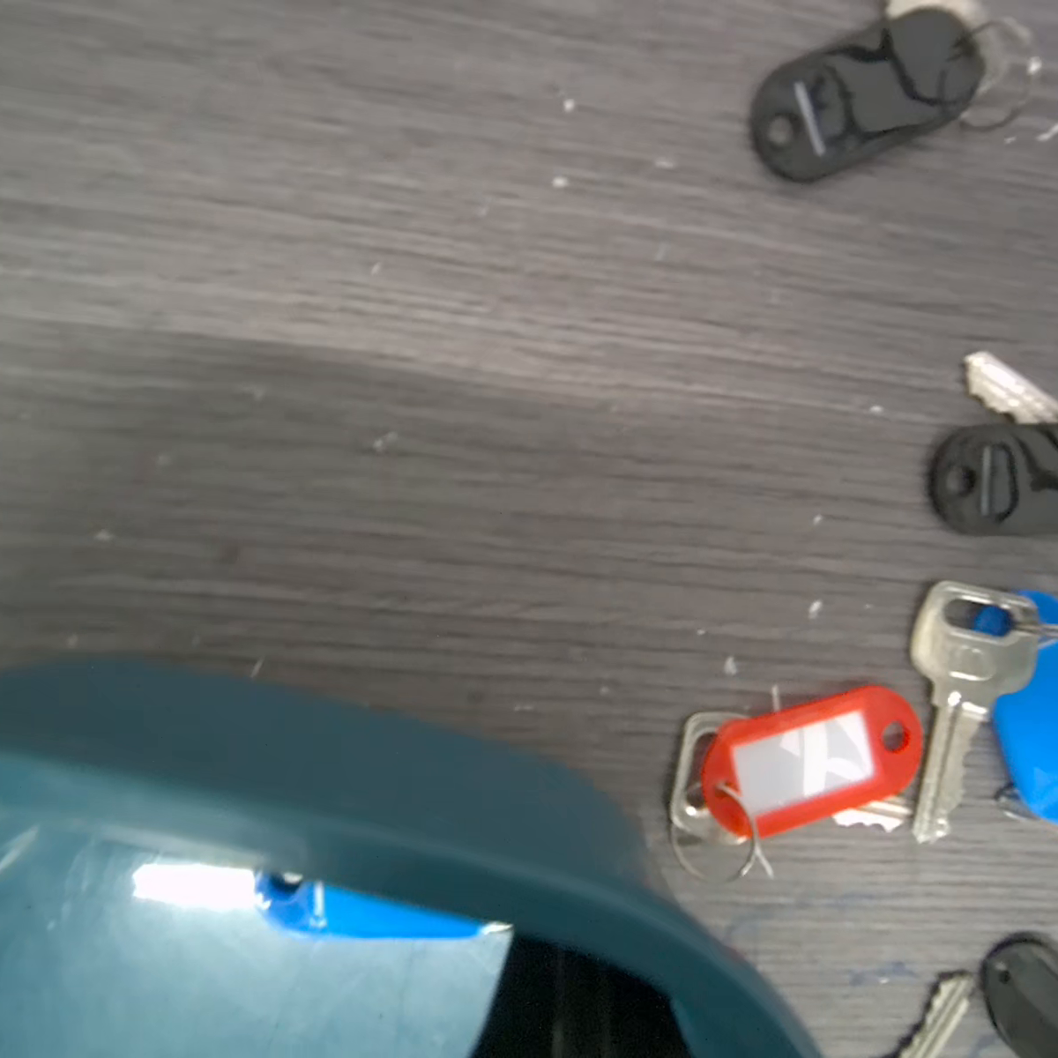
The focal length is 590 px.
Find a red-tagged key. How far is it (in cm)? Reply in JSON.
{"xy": [831, 755], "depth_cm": 12.1}
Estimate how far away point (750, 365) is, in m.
0.121
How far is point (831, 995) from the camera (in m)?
0.127
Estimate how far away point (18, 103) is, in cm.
10.9
